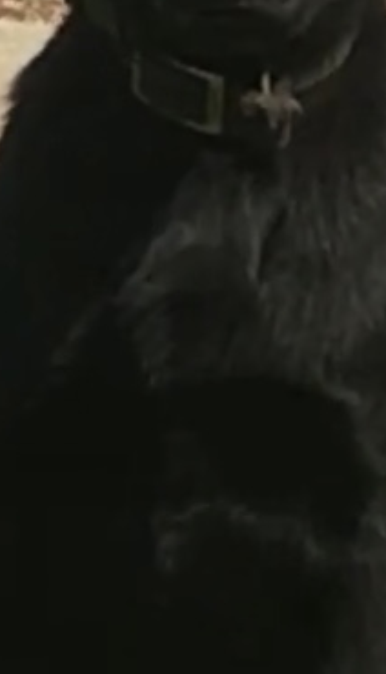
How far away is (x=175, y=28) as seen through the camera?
3.58 m

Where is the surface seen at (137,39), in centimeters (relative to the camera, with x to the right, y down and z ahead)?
(-6, -30, 363)

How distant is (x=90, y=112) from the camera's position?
12.1 ft

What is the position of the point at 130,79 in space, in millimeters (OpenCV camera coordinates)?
(-65, -266, 3656)

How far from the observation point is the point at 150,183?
12.0 ft

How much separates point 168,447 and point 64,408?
4.4 inches

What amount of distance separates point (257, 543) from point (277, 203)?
354 mm

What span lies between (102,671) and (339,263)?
504 millimetres

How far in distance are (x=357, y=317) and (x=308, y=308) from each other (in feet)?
0.17

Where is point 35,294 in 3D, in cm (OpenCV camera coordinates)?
(-16, -4, 360)

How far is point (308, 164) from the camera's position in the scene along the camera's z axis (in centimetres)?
366

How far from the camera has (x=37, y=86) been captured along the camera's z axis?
148 inches

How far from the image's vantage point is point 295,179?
12.0 ft

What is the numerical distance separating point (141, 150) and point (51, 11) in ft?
18.2

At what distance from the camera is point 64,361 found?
3.55m

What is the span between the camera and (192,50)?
361 cm

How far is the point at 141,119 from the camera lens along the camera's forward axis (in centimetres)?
366

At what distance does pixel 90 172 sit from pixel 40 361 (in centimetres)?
22
